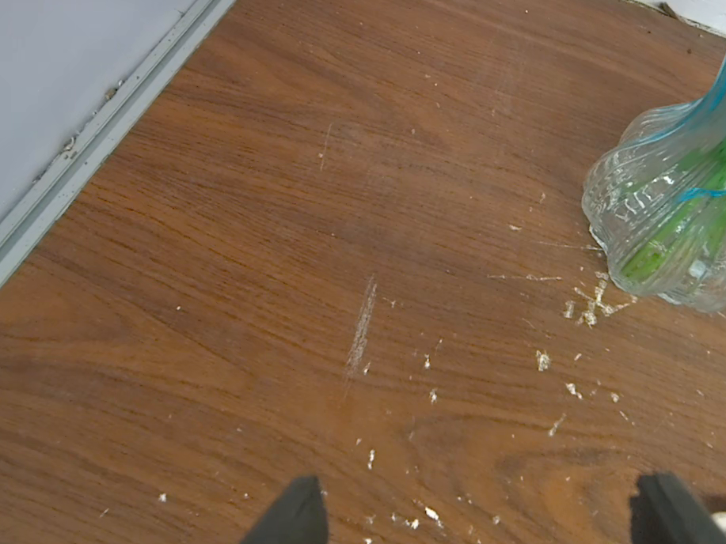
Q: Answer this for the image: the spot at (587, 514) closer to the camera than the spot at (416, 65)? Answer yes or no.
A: Yes.
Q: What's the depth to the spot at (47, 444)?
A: ~297 mm.
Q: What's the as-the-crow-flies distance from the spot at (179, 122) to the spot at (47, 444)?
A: ~179 mm.
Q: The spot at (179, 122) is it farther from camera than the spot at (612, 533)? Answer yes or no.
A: Yes.
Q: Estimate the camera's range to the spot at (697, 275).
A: ~258 mm.
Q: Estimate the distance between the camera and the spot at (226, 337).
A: ~312 mm.
